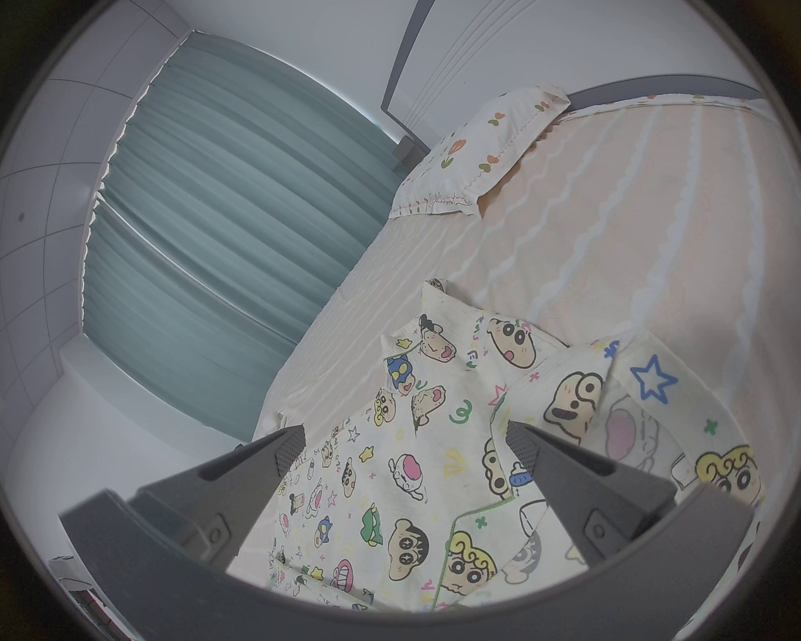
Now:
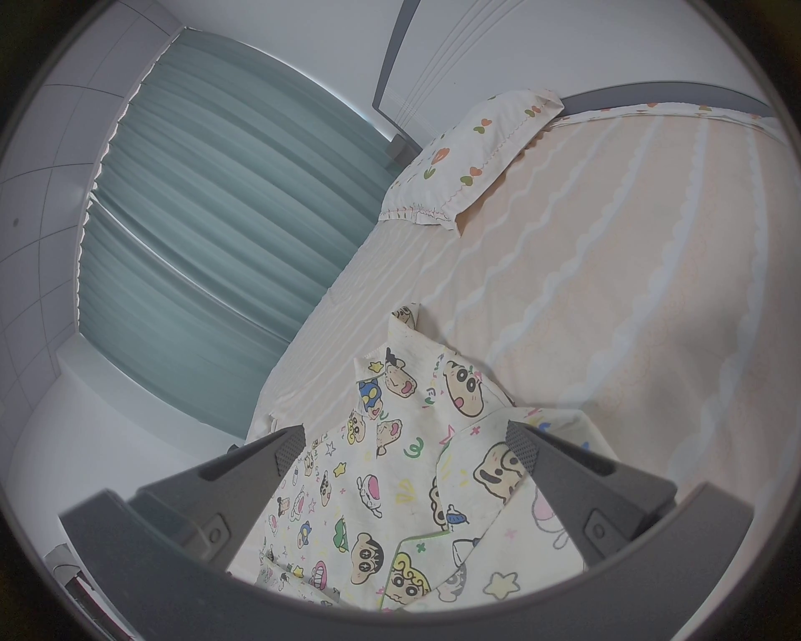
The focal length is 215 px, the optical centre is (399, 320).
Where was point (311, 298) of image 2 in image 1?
[319, 299]
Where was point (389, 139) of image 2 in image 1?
[397, 141]
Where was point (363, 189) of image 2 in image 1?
[371, 191]
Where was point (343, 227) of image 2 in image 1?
[352, 228]
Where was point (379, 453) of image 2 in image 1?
[420, 424]
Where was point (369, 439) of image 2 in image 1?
[402, 417]
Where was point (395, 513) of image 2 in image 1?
[445, 487]
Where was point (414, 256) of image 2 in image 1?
[434, 243]
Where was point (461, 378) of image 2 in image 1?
[508, 332]
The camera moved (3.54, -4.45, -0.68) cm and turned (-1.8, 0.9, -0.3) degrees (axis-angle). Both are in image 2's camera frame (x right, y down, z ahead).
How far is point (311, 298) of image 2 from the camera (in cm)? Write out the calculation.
In image 1: (319, 299)
Lens distortion: small
Without the rotation = (319, 299) rotated by (1.8, -0.9, 0.3) degrees = (315, 292)
Shift in y = 292 - 298 = -6 px, too small to triangulate
Estimated depth ≈ 155.3 cm
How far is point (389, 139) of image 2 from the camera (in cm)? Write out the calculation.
In image 1: (397, 141)
Lens distortion: too large to triangulate
Estimated depth ≈ 115.1 cm
